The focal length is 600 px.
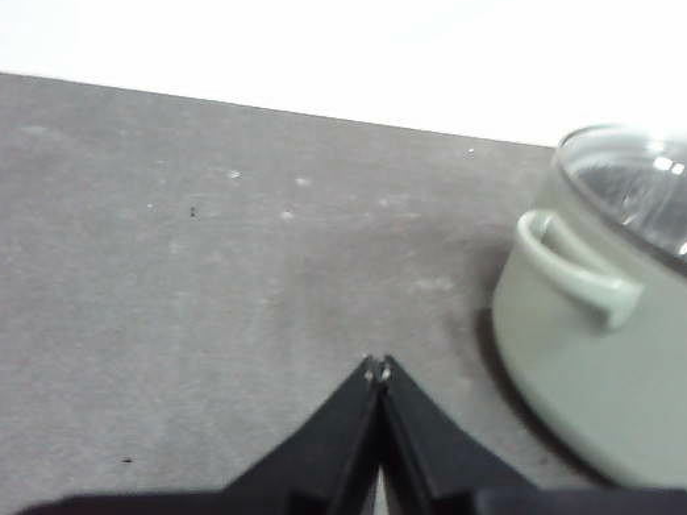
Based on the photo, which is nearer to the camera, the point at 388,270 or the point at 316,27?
the point at 388,270

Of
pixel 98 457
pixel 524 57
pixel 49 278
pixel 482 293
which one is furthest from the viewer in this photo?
pixel 524 57

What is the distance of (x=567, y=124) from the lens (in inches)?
32.17

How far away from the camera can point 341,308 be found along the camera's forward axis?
0.424 metres

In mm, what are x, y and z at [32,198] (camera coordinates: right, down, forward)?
(-240, -46, 480)

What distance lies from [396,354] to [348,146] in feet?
1.150

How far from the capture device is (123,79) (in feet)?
2.356

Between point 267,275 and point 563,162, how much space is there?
221 mm

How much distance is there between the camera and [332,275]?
1.502ft

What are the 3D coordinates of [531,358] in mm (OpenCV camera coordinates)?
(106, 58, 334)

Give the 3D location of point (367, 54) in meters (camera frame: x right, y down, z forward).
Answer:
(0.030, -0.250, 0.736)

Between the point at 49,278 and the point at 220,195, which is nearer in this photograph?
the point at 49,278

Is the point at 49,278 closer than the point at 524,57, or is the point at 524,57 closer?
the point at 49,278

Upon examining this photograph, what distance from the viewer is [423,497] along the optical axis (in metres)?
0.078

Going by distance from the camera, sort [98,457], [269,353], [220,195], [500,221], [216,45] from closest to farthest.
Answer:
[98,457], [269,353], [220,195], [500,221], [216,45]

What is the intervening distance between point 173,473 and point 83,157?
0.357 m

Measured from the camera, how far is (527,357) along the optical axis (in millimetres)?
338

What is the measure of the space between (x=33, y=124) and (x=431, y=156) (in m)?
0.414

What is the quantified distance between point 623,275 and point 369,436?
0.686 feet

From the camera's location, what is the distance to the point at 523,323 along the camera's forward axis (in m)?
0.341

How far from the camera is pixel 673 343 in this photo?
262 mm

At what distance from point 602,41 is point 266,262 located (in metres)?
0.569

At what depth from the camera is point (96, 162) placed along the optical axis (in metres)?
0.548
